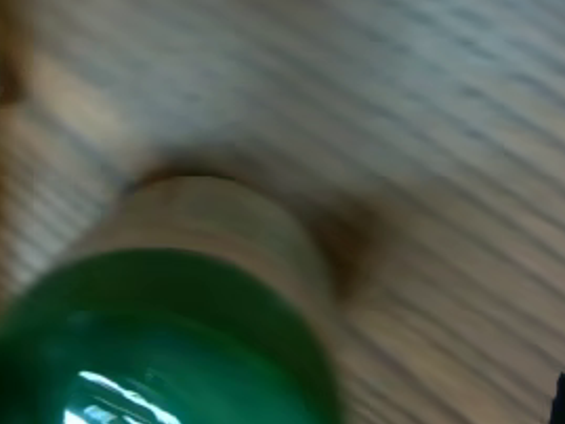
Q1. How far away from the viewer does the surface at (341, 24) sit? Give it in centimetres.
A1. ~16 centimetres.

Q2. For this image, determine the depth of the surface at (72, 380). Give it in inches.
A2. ~3 inches.

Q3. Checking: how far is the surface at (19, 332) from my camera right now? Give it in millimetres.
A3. ~93 millimetres.

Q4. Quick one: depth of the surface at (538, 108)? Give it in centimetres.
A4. ~17 centimetres.

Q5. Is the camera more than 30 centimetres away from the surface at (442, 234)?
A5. No.

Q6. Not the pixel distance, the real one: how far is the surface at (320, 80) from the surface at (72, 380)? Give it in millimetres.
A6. ~100 millimetres.

